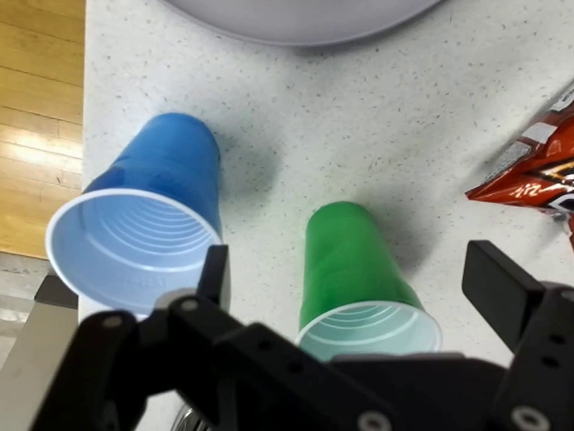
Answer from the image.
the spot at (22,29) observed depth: 41.5 inches
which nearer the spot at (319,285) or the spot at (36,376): the spot at (319,285)
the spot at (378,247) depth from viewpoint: 12.1 inches
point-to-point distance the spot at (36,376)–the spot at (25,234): 18.4 inches
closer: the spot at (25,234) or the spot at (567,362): the spot at (567,362)
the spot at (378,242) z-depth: 12.6 inches
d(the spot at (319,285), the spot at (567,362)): 8.0 inches
